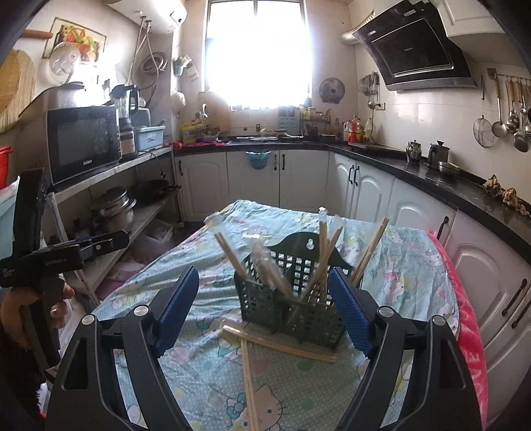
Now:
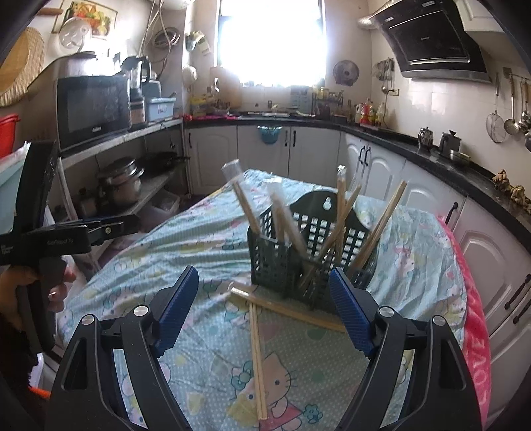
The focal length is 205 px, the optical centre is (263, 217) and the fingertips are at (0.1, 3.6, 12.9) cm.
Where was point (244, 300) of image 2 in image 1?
[236, 336]
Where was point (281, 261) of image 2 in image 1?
[267, 301]
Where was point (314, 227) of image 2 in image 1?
[299, 266]
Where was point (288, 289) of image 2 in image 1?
[277, 325]
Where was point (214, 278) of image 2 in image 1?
[206, 316]
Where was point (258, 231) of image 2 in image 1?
[244, 275]
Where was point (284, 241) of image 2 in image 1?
[269, 284]
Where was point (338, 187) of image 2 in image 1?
[319, 229]
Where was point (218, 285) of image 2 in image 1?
[211, 323]
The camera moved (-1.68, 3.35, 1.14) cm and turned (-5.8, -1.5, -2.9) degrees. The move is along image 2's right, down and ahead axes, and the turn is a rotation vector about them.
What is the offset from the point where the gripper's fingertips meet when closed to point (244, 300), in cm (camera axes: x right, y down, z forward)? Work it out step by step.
Match in image 1: (236, 336)
Lens distortion: too large to triangulate
Depth by eye ≈ 30.4 cm
Right of the camera ≈ -3.0 cm
Down from the camera ≈ 13.1 cm
From the fingertips = (right, down, depth) − fingertips = (-3.0, 13.1, 30.4) − (0.1, 3.6, 12.9) = (-3.1, 9.5, 17.5) cm
Between the fingers? no
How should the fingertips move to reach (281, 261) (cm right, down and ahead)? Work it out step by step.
Match in image 1: (267, 301)
Lens distortion: too large to triangulate
Depth by eye ≈ 28.1 cm
Right of the camera ≈ 2.5 cm
Down from the camera ≈ 6.2 cm
From the fingertips = (right, down, depth) − fingertips = (2.5, 6.2, 28.1) − (0.1, 3.6, 12.9) = (2.4, 2.6, 15.2) cm
Between the fingers? no
